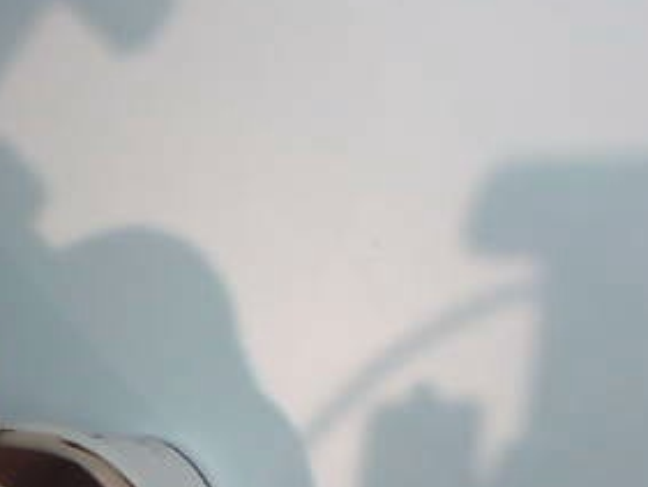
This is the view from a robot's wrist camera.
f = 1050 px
Question: Could you estimate how far the point at (596, 340) is from the camera?
Answer: 0.293m.

Question: Could you estimate how far the point at (201, 465) is from the camera?
Answer: 0.304m.

Question: Could you estimate how far the point at (340, 95) is from the camera?
Answer: 0.308m.

Question: Could you estimate how far the point at (642, 15) is from the camera?
Answer: 0.298m.

Question: Could you estimate how far the point at (365, 17) is from the camera?
Answer: 0.308m.

Question: Could you estimate how far the point at (609, 116) is from the camera?
Answer: 0.297m.

Question: Compute the norm of the vector from the point at (365, 17) to the point at (340, 95).
Answer: 0.024m.

Question: If you measured straight from the point at (552, 467) to the point at (642, 15) with a ruler, what would you get?
Answer: 0.129m.

